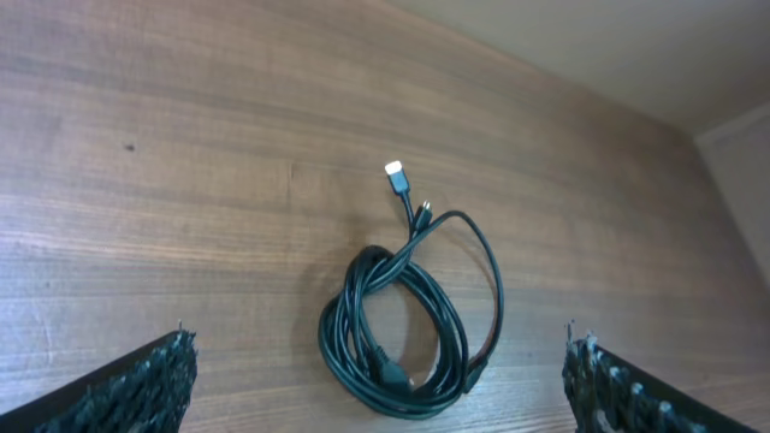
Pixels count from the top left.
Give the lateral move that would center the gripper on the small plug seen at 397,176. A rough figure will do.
0.01 m to the right
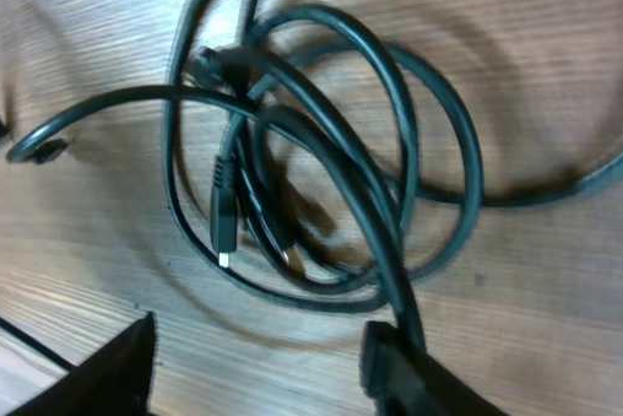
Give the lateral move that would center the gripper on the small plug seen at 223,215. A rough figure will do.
0.02 m to the left
